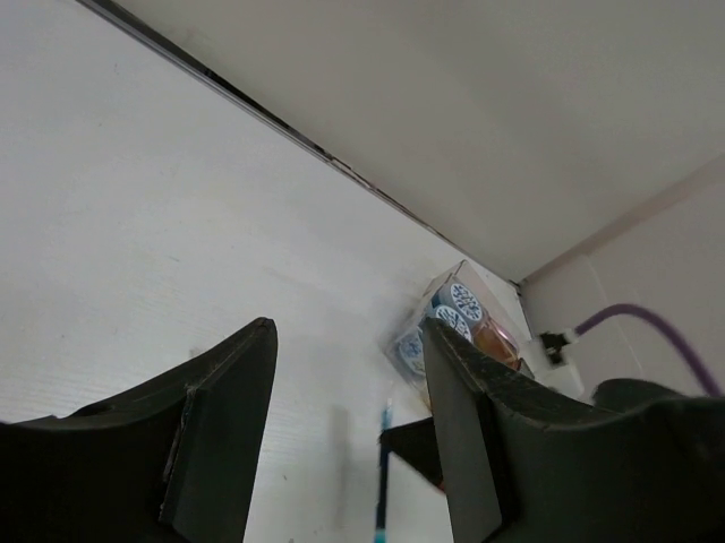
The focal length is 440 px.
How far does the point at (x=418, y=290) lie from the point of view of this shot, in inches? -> 26.4 inches
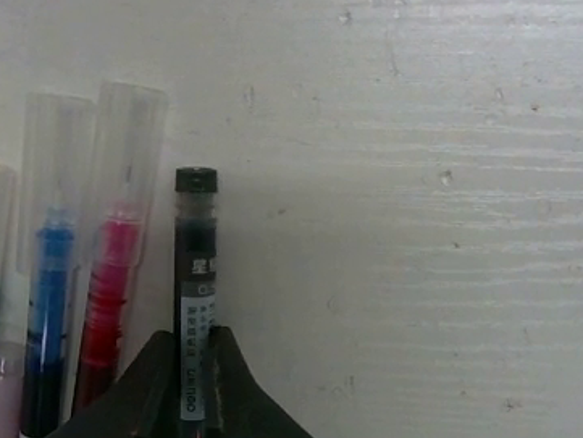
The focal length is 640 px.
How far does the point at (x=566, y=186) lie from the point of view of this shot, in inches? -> 5.5 inches
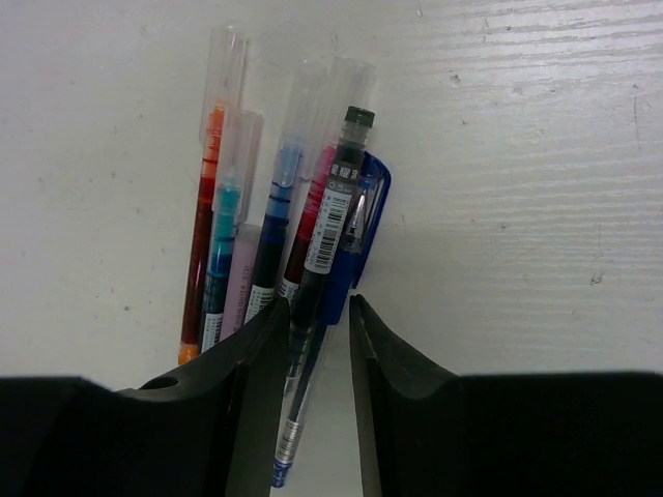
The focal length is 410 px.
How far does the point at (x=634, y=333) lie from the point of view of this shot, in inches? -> 5.2 inches
